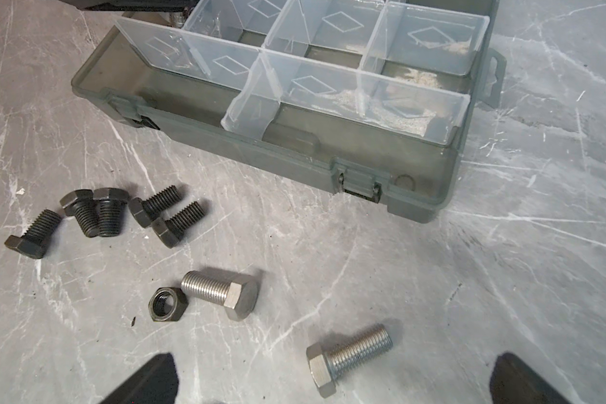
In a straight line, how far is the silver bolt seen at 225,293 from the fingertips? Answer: 134 mm
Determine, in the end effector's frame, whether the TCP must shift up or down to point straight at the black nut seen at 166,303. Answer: down
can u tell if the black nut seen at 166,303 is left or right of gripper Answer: left
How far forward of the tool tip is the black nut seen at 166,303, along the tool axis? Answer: 108 mm
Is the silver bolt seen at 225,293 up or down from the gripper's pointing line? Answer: down
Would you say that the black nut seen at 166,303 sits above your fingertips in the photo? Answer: yes
